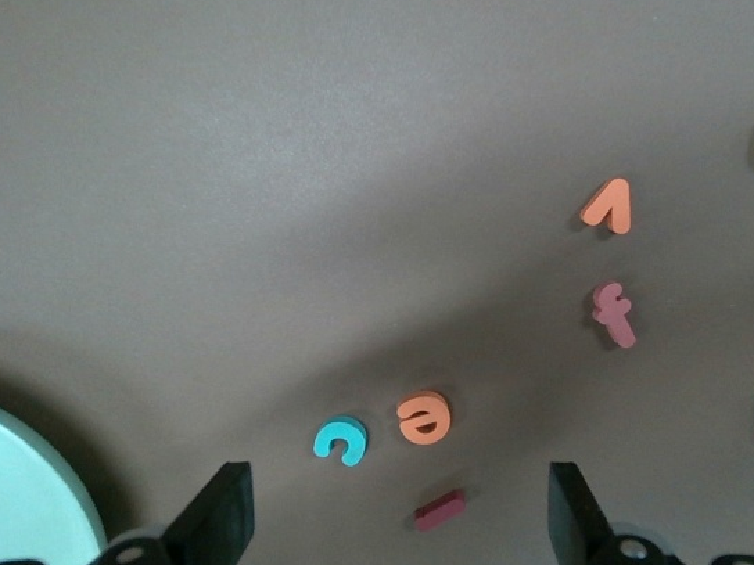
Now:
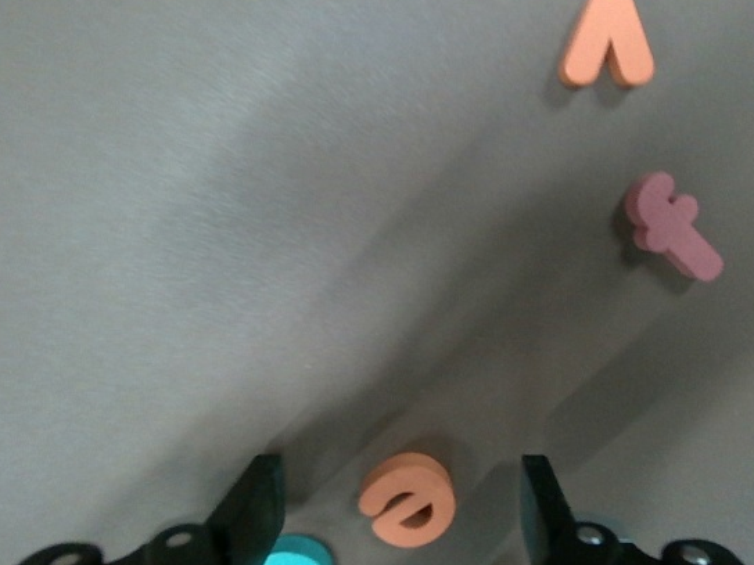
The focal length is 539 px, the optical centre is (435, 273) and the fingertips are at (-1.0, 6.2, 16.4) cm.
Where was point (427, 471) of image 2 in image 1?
[440, 403]
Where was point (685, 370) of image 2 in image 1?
[599, 393]
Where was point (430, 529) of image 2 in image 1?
[432, 436]
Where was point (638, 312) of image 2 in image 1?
[582, 353]
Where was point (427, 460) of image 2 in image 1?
[440, 397]
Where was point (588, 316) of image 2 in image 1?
[554, 347]
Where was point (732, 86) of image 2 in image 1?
[669, 248]
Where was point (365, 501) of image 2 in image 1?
[400, 409]
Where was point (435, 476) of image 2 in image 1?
[443, 407]
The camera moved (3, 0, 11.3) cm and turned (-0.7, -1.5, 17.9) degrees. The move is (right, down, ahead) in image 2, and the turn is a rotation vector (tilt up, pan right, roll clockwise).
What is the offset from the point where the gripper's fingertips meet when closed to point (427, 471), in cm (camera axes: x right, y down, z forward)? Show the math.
Same point in image 1: (440, 403)
Lens distortion: small
Without the rotation = (440, 403) rotated by (0.7, 1.5, -17.9) degrees = (493, 386)
Shift in y = 386 - 471 = -85 px
Pixels from centre = 386 - 273 = 113 px
Depth = (focal length * move down - pixels from centre * move ahead) / shift = (539 * 0 - 113 * 11.3) / (-85) = (0 - 1276.9) / (-85) = -1276.9 / (-85) = 15.0 cm
Right of the camera = (x - centre x) * depth / focal length = (427 - 435) * 15.0 / 539 = -0.2 cm
Down from the camera = (y - centre y) * depth / focal length = (471 - 273) * 15.0 / 539 = 5.5 cm
Offset = (right, down, depth) - fingertips = (-0.2, 5.5, 15.0) - (-1.0, 6.2, 16.4) = (0.8, -0.7, -1.4) cm
Between the fingers? yes
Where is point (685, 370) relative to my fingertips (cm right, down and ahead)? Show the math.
Same point in image 1: (599, 393)
Lens distortion: small
Without the rotation = (599, 393) rotated by (0.7, 1.5, -17.9) degrees = (642, 329)
Shift in x = 642 - 685 = -43 px
Pixels from centre = 642 - 435 = 207 px
Depth = (focal length * move right - pixels from centre * move ahead) / shift = (539 * 3 - 207 * 11.3) / (-43) = (1617 - 2339.1) / (-43) = -722.1 / (-43) = 16.8 cm
Right of the camera = (x - centre x) * depth / focal length = (685 - 435) * 16.8 / 539 = 7.8 cm
Down from the camera = (y - centre y) * depth / focal length = (370 - 273) * 16.8 / 539 = 3.0 cm
Offset = (right, down, depth) - fingertips = (7.8, 3.0, 16.8) - (-1.0, 6.2, 16.4) = (8.8, -3.2, 0.4) cm
Between the fingers? no
